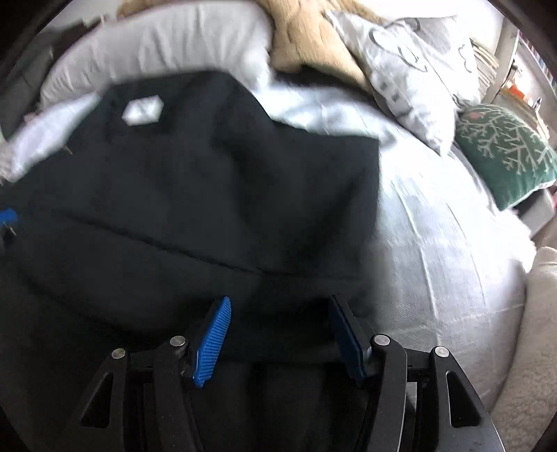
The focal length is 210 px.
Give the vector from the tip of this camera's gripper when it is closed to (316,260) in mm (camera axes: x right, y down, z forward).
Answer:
(22, -25, 7)

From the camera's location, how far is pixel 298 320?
4.79 inches

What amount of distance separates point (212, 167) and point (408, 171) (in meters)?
0.229

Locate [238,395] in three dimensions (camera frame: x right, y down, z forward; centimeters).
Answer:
(-2.3, 8.6, 9.5)

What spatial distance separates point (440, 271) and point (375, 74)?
363mm

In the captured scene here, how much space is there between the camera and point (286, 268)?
0.135 metres

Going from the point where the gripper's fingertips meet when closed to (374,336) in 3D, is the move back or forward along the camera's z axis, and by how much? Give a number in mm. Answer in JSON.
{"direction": "back", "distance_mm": 53}

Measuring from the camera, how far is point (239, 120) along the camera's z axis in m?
0.194

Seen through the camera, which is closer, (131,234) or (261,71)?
(131,234)

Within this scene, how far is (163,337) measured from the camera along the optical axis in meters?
0.106

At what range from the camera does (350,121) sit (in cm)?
29.3

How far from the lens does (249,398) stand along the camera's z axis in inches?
3.74

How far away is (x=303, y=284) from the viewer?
13.1 cm

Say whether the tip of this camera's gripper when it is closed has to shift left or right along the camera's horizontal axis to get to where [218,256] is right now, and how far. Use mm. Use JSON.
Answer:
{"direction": "left", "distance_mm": 40}

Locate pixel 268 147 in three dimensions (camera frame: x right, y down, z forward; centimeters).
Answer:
(-0.9, -7.8, 16.5)

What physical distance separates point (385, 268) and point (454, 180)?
0.273 metres

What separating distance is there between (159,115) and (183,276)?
0.232 m

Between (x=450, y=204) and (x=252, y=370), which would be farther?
(x=450, y=204)

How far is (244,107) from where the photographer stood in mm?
209

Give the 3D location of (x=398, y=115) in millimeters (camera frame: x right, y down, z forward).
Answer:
(220, -234, 304)

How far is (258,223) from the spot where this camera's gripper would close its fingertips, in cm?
5.3

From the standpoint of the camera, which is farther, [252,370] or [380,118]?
[380,118]

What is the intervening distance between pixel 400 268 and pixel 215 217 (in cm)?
14.0

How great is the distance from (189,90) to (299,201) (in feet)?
0.702

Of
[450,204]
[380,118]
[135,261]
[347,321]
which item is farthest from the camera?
[380,118]

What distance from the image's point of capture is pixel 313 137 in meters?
0.174

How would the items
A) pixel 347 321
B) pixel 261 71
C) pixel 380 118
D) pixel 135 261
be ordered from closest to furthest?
pixel 347 321 < pixel 135 261 < pixel 261 71 < pixel 380 118
